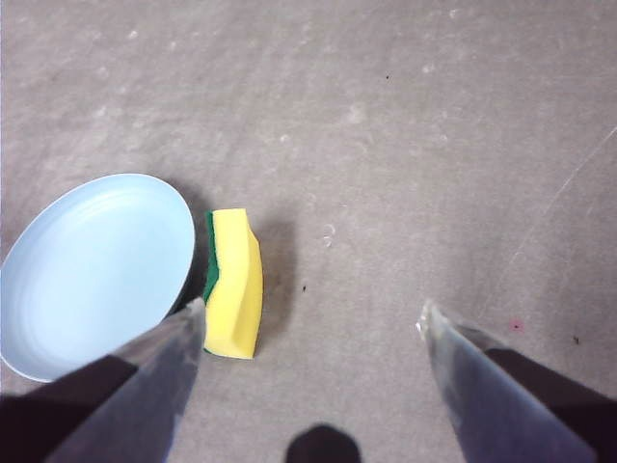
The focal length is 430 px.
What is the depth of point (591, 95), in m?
0.377
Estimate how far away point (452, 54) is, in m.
0.439
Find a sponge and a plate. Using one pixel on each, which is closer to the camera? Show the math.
Sponge: pixel (234, 285), depth ≈ 30.2 cm
Plate: pixel (94, 272), depth ≈ 40.4 cm
Comparison: 30.2 < 40.4
Answer: sponge
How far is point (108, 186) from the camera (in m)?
0.428
